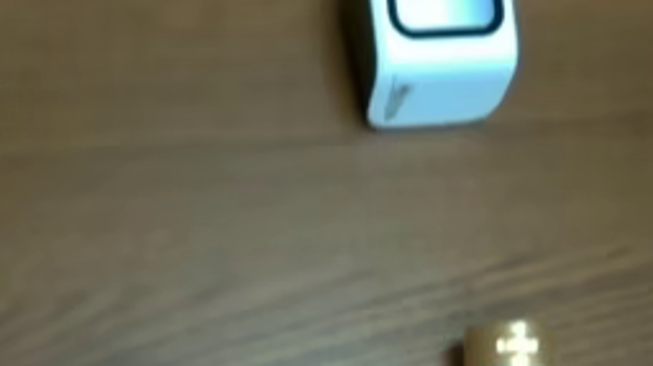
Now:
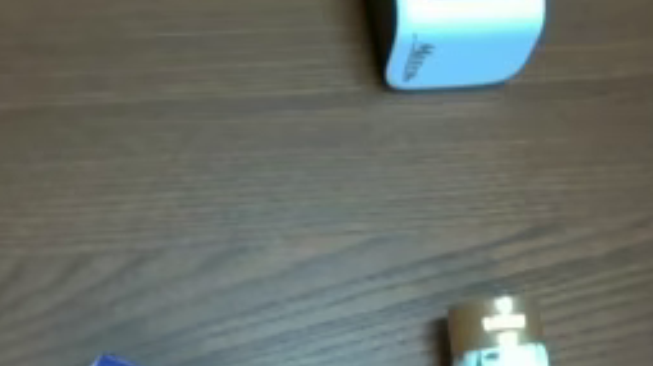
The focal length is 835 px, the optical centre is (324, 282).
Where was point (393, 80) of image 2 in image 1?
[374, 120]
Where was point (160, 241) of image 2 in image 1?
[153, 276]
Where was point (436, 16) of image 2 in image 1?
[415, 58]
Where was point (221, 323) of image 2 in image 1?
[213, 353]
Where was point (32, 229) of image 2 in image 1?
[30, 265]
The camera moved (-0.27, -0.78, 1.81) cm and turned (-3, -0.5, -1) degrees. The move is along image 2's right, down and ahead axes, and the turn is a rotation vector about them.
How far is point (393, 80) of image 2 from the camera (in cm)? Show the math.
In image 1: (374, 120)
Lens distortion: small
With the camera's turn undone = (374, 120) rotated by (3, 0.5, 1) degrees = (385, 75)
Shift in x = 385 − 393 = -8 px, too small to triangulate
Depth by eye ≈ 49.6 cm
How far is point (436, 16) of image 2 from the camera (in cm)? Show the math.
In image 1: (415, 58)
Lens distortion: small
With the camera's turn undone = (415, 58) rotated by (3, 0.5, 1) degrees = (428, 12)
Shift in x = 428 − 436 = -8 px, too small to triangulate
Depth by eye ≈ 45.4 cm
